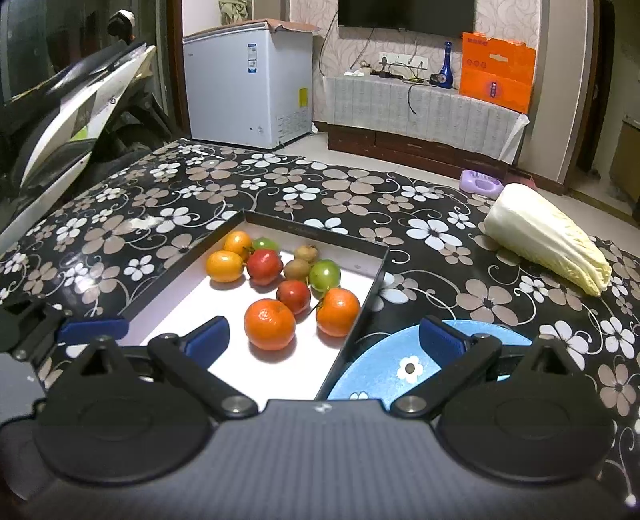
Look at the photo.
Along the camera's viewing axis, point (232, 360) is 22.2 cm out.
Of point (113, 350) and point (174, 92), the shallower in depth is point (113, 350).
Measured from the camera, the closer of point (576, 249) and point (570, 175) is point (576, 249).
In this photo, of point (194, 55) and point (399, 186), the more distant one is point (194, 55).
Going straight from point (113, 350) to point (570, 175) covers 238.1 cm.
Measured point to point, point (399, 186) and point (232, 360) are 38.8 cm apart.
